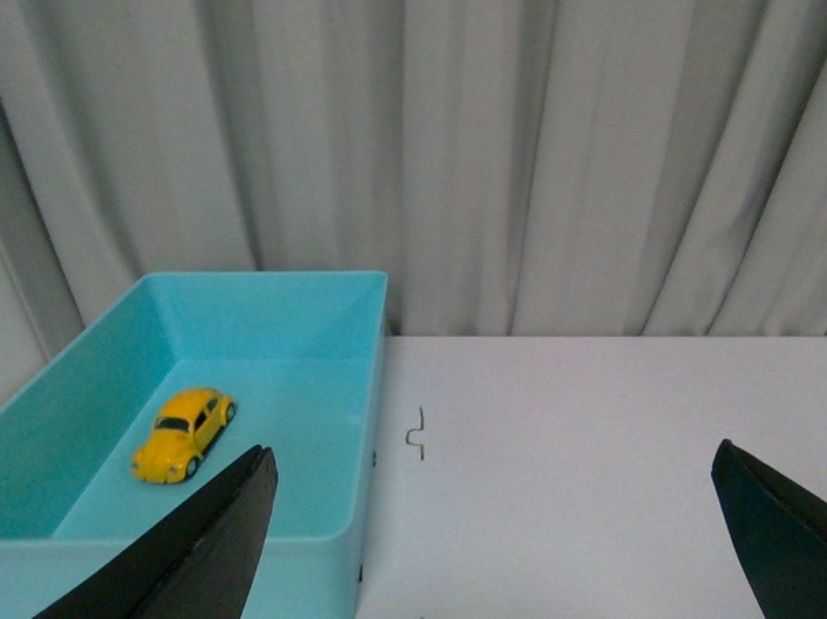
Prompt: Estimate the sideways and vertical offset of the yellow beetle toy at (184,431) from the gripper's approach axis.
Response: 209 mm to the left; 214 mm down.

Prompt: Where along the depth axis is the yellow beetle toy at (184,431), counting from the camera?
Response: 433 mm.

